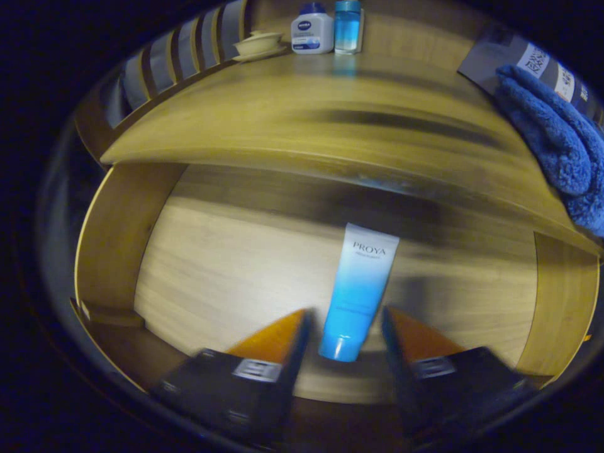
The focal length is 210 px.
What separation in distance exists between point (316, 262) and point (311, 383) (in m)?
0.14

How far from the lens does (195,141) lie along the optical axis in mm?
114

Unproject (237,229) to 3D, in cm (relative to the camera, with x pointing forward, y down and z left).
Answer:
(20.4, 0.3, 6.6)

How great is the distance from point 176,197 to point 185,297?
0.474ft

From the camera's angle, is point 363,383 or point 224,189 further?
point 224,189

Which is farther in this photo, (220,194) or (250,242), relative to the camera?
(220,194)

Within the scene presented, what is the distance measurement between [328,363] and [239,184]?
228 mm

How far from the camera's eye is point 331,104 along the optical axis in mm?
109

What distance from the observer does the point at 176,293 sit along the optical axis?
19.3 centimetres

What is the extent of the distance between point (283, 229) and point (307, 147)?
11.4cm

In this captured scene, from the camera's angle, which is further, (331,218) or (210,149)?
(331,218)

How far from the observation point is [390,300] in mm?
158

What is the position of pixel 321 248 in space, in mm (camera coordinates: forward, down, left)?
(184, 22, -17)

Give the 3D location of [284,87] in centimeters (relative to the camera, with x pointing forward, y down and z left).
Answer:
(13.4, -13.3, 2.4)

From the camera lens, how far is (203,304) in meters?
0.18

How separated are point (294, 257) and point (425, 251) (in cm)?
12.2

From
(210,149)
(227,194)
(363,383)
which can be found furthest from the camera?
(227,194)

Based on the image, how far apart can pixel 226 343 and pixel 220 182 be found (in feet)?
0.66

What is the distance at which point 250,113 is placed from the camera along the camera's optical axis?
116 millimetres

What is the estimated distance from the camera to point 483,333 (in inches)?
4.84

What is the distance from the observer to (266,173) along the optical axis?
0.725 feet

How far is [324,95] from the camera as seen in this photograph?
0.380ft

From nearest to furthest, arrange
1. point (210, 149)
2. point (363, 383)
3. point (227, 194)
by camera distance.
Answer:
point (210, 149), point (363, 383), point (227, 194)
